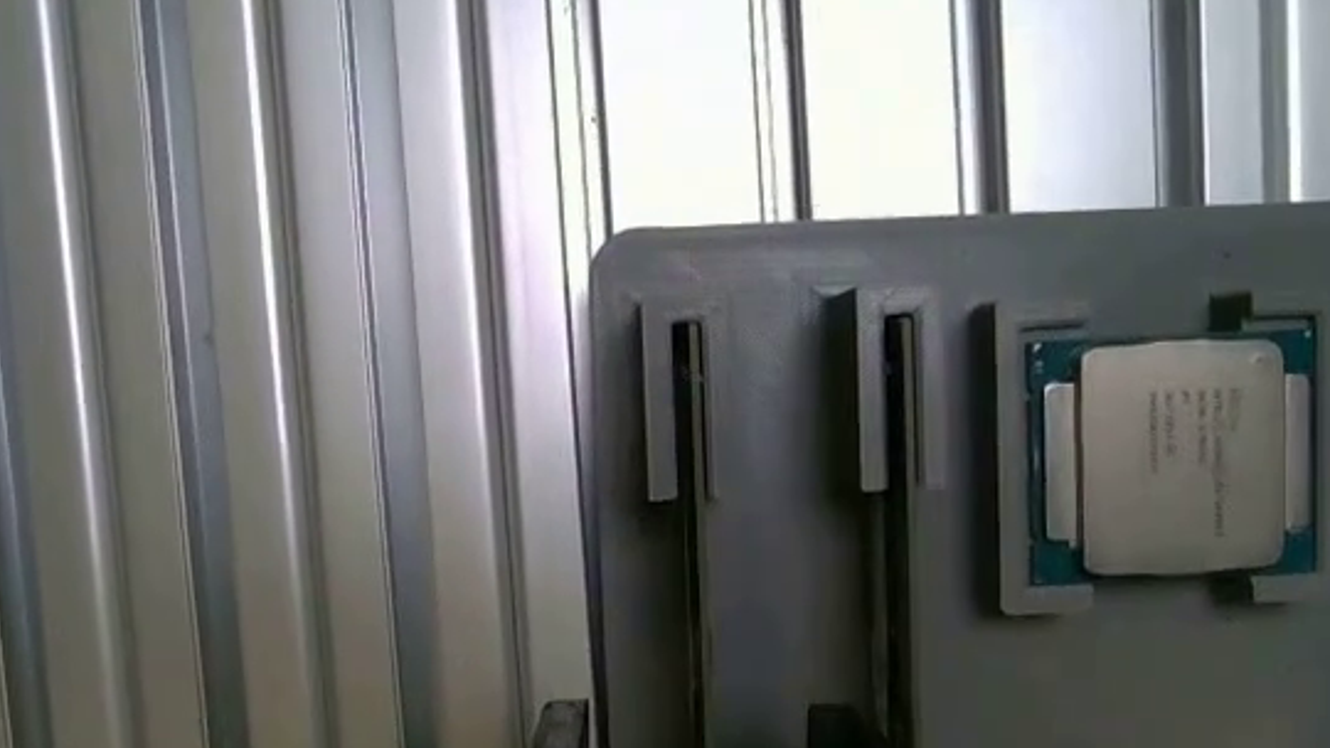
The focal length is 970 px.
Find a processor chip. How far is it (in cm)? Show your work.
Position in the image: (1178, 417)
Edges: (1182, 340), (1182, 574)
Span in pixels = 574 − 340 = 234 px
True span ≈ 4.2 cm
Depth = focal length × true span / span in pixels = 970 × 4.2 / 234 = 17.4 cm
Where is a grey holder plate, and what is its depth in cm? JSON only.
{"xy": [811, 453], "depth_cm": 18.6}
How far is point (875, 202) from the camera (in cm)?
19.0
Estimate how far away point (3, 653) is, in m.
0.195
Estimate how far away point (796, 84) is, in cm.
19.1
